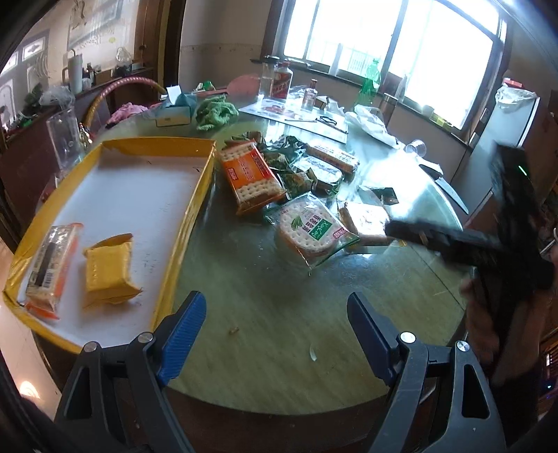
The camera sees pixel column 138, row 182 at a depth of 266 mm.
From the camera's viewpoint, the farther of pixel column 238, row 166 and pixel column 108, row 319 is pixel column 238, row 166.
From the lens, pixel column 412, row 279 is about 288 mm away.
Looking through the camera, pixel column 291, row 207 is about 263 mm away.
